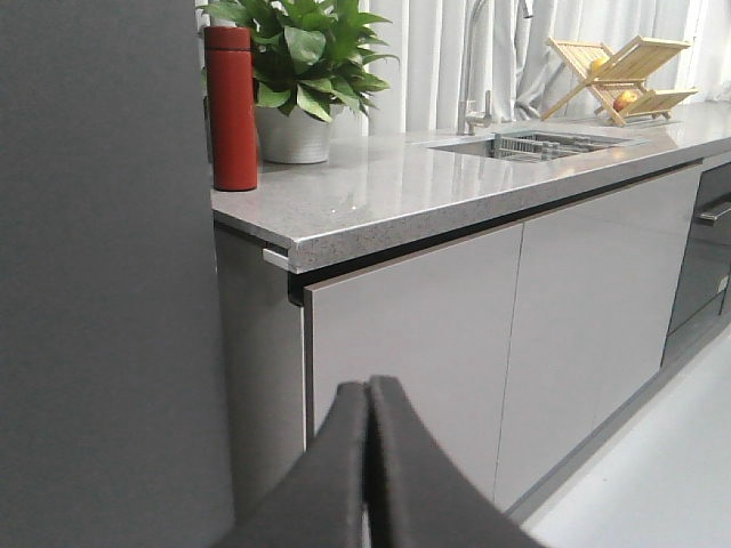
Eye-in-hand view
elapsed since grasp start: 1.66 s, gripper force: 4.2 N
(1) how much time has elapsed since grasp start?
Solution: 1.66 s
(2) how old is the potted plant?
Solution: Can't tell its age from a photo.
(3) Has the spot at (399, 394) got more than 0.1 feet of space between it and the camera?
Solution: Yes
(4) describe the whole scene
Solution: A speckled grey kitchen counter with pale cabinet fronts runs from the left toward the back right. On it are a red cylinder, a leafy plant in a white pot, a sink with a tall faucet, and a folding wooden rack holding some round fruit-like items. A dark gripper pokes in at the bottom, and a plain dark grey surface fills the left side.
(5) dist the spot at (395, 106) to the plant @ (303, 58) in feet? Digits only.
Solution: 2.3
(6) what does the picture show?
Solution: A kitchen counter with a sink, a potted plant, a red cylinder and a wooden rack, seen from low down with a dark gripper at the bottom edge.
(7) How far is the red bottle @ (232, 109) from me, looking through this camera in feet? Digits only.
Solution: 2.8
